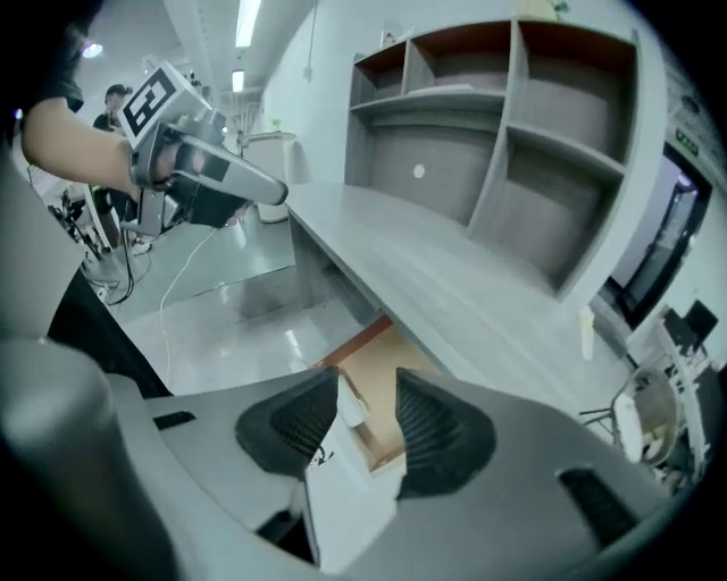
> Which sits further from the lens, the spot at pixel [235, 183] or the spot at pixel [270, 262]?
spot at pixel [270, 262]
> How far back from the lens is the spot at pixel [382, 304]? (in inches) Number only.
7.3
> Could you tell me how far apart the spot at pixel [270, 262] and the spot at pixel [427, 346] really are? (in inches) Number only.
40.4
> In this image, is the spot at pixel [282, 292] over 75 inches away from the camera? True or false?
false
